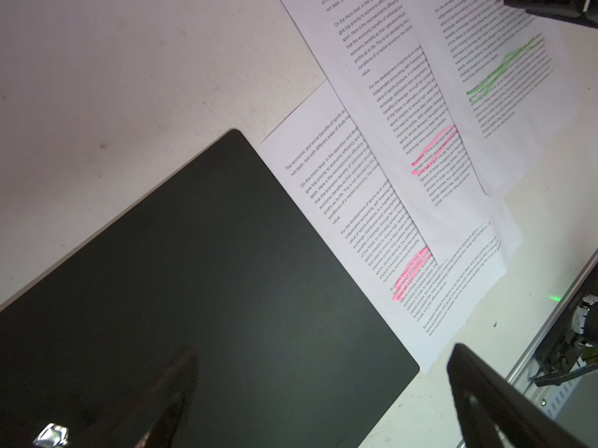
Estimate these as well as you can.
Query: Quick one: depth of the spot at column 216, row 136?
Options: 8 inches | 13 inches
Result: 8 inches
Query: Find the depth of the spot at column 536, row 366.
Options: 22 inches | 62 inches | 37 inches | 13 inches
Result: 13 inches
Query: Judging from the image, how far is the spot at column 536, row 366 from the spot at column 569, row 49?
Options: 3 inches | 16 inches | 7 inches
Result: 16 inches
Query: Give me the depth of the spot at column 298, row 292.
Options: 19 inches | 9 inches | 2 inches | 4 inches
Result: 9 inches
